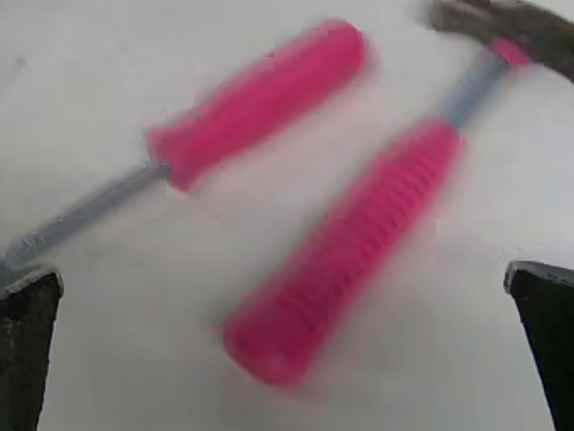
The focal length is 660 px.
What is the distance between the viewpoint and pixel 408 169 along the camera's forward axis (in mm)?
212

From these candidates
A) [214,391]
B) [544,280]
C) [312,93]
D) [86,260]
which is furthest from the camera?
[312,93]

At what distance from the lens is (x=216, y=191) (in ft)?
0.727

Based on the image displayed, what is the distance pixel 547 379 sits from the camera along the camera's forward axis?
92 millimetres

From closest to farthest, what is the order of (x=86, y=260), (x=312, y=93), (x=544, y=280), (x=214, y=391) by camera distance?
(x=544, y=280) < (x=214, y=391) < (x=86, y=260) < (x=312, y=93)

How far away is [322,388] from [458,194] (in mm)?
82

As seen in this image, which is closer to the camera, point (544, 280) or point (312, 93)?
point (544, 280)

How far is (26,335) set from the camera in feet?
0.267

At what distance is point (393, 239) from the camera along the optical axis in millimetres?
200

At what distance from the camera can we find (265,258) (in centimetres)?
20.3

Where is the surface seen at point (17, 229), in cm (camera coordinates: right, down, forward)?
(-8.9, 0.5, 20.9)

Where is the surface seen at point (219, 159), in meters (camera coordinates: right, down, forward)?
(-0.023, -0.019, 0.224)

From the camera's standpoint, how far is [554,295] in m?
0.092

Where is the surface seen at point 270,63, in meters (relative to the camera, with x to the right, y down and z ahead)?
(-0.007, -0.054, 0.238)

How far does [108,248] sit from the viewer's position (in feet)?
0.674

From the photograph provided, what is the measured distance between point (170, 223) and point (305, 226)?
44 millimetres

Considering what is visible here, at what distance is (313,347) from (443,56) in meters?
0.137

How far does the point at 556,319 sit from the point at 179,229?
0.460 feet

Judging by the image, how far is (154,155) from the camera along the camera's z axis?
8.74 inches

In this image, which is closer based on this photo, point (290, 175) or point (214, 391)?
point (214, 391)

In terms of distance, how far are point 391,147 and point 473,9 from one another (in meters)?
0.070

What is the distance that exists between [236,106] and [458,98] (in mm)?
78

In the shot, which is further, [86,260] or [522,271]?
[86,260]
